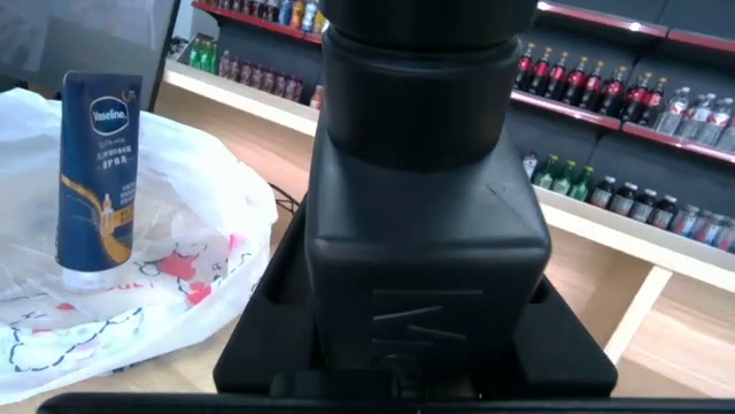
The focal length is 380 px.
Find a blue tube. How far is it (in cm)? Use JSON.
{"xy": [100, 104], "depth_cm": 30.7}
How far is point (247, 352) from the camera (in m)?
0.069
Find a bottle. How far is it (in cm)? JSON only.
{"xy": [555, 90], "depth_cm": 175.1}
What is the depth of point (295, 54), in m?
2.059
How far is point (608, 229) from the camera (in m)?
0.402
